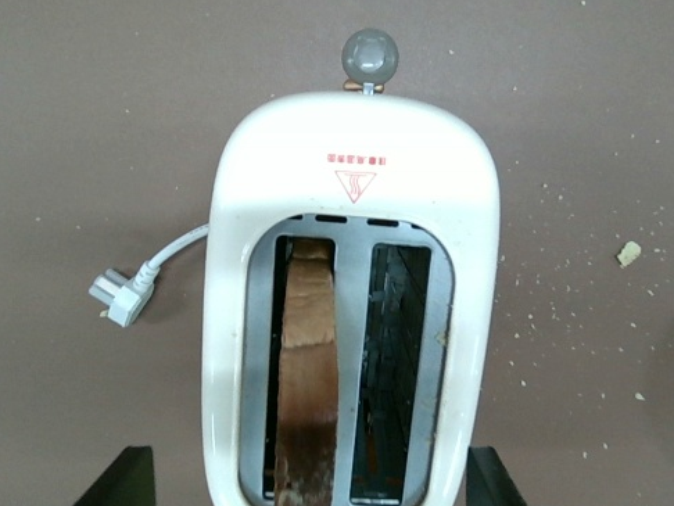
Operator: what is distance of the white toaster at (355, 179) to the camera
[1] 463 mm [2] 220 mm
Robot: 2
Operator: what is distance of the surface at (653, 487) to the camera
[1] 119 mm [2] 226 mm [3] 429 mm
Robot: 3
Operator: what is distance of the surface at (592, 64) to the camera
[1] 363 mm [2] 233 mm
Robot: 1
